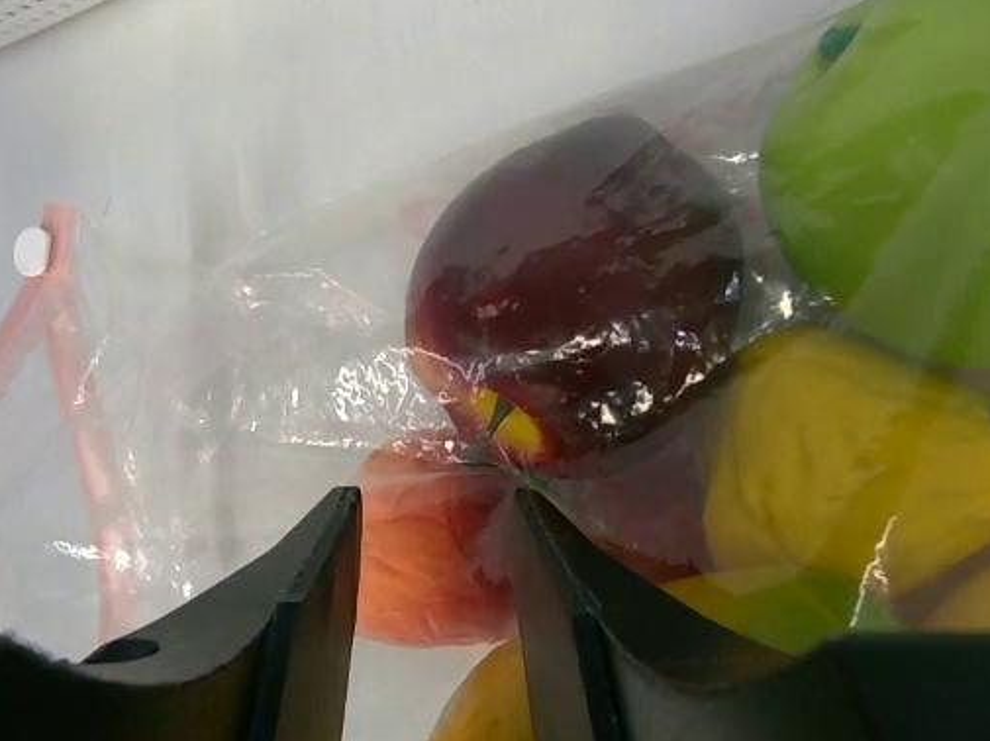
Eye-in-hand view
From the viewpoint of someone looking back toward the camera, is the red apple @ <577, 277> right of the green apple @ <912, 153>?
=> Yes
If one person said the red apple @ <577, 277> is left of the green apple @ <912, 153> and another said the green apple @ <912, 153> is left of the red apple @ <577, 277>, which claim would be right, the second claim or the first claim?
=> The first claim
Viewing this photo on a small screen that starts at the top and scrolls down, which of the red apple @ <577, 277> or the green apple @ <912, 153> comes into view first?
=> The green apple
